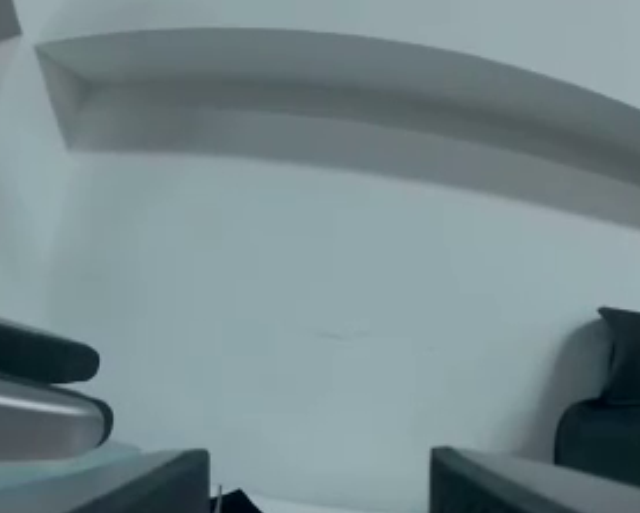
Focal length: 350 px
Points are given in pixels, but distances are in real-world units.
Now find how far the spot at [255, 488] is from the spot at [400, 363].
34.7 centimetres
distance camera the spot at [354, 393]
56.9 centimetres
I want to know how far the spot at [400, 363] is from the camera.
57.5 centimetres
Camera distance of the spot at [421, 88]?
56.1 centimetres
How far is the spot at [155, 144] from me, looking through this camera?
60.2 centimetres
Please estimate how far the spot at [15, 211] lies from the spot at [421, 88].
74.1 centimetres
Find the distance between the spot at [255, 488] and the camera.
54.7 centimetres
